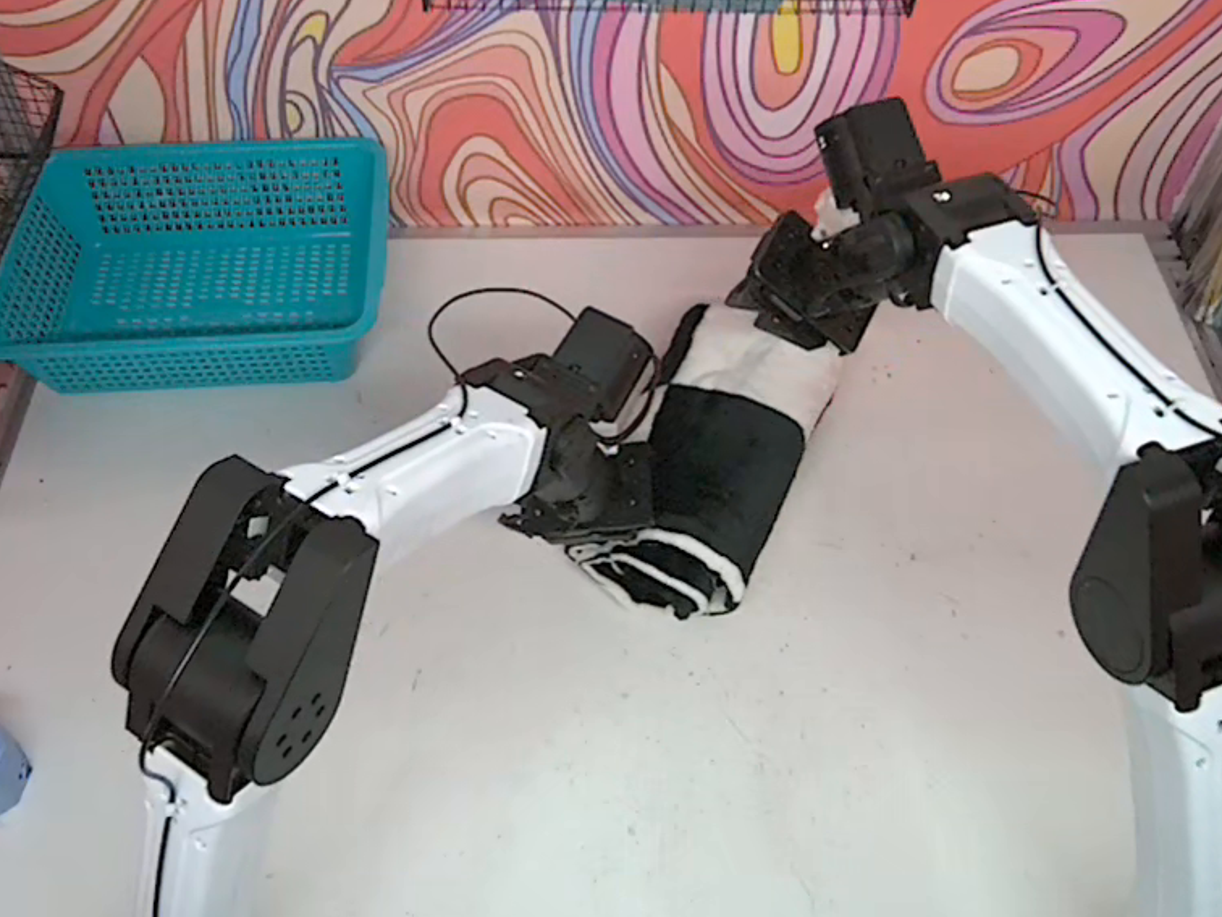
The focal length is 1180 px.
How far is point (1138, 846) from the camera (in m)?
0.67
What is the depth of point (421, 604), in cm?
96.5
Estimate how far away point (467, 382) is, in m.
0.71
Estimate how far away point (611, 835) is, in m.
0.85
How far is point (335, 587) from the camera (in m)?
0.52
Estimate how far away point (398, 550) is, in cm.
58.6
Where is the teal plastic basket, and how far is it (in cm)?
(259, 277), 119.4 cm
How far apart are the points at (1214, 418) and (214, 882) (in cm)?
54.0
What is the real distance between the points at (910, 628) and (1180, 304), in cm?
47.6
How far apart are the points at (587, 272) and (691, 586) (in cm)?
43.1
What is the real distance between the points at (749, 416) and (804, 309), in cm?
14.7
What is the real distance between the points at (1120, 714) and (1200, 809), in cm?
5.8
